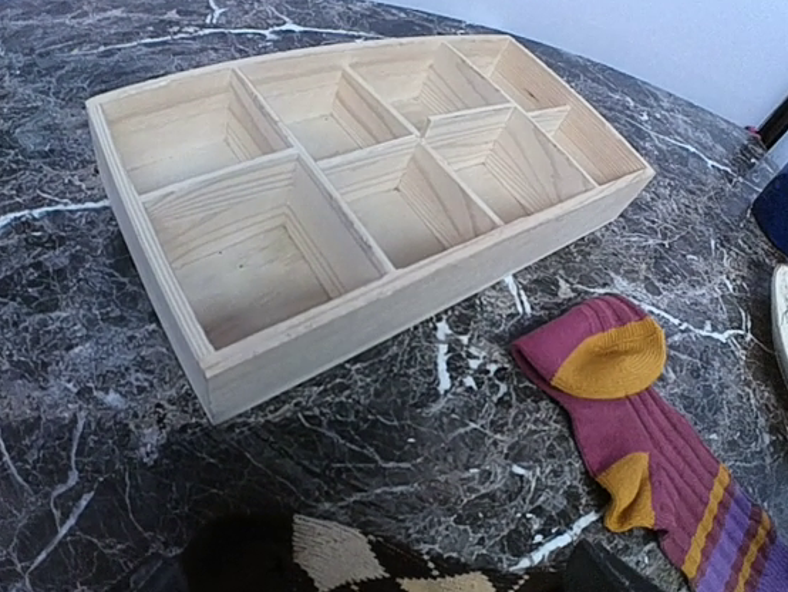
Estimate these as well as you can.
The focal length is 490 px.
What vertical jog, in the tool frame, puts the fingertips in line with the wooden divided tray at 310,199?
Up: 1.9 in
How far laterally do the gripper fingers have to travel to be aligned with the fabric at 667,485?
Right: 6.2 in
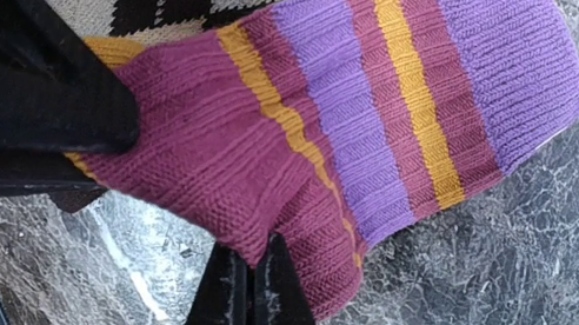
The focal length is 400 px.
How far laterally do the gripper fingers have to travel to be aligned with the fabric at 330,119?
Right: 1.0 in
